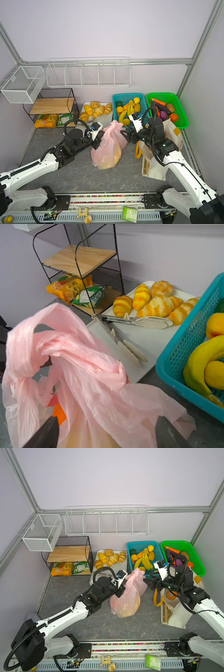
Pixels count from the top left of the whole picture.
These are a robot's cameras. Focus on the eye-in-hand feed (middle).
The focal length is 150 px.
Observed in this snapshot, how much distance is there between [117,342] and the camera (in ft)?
1.479

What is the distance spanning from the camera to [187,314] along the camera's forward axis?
0.454 meters

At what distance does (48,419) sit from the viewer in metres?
0.083

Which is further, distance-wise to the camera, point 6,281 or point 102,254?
point 6,281

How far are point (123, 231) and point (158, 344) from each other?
453 mm

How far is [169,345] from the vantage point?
312 millimetres

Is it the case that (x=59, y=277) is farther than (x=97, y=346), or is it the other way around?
(x=59, y=277)

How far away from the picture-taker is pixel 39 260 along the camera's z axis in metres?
0.627

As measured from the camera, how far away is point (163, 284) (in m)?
0.537

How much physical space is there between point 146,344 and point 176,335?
0.136 m

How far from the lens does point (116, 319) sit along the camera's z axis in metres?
0.508

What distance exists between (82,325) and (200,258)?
516mm

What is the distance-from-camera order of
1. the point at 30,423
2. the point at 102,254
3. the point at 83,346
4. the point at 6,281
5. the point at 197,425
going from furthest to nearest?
1. the point at 6,281
2. the point at 102,254
3. the point at 197,425
4. the point at 30,423
5. the point at 83,346

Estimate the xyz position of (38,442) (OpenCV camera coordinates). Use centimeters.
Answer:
(-3.4, 4.6, 6.8)

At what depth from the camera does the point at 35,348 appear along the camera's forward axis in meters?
0.097

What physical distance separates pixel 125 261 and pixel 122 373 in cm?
69.5

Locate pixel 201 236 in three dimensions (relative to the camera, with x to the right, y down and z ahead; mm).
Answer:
(253, -264, 446)
